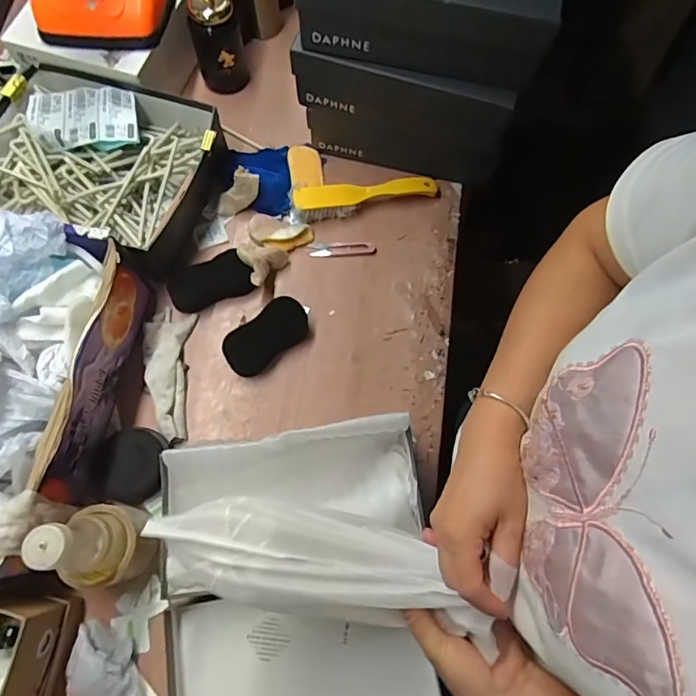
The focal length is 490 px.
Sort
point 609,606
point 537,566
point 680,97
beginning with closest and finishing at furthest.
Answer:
point 609,606 → point 537,566 → point 680,97

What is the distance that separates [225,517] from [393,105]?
1.859ft

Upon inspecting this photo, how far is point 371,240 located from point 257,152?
235 millimetres

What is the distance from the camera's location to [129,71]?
0.713 meters

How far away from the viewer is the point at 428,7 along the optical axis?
533mm

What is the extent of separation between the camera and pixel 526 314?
416mm

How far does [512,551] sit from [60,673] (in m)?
0.534

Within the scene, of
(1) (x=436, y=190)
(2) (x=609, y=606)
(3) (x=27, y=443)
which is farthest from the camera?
(1) (x=436, y=190)

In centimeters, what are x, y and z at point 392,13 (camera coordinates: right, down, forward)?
(5.0, -37.8, 55.3)

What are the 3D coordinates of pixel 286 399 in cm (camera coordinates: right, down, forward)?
(-8.7, 7.2, 69.0)

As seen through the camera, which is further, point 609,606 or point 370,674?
point 370,674

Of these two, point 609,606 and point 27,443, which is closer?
point 609,606

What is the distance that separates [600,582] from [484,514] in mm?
96

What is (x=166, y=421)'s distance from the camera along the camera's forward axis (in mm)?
648

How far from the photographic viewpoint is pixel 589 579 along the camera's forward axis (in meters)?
0.270

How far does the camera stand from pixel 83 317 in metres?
0.587

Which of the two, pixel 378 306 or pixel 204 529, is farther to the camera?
pixel 378 306

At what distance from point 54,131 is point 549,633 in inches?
32.54

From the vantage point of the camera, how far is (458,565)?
350 millimetres

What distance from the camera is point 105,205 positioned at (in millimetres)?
715

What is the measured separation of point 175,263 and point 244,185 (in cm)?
15.5

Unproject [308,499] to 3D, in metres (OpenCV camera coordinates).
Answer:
(-0.048, 0.187, 0.601)

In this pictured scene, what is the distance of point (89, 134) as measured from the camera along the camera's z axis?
2.265 feet
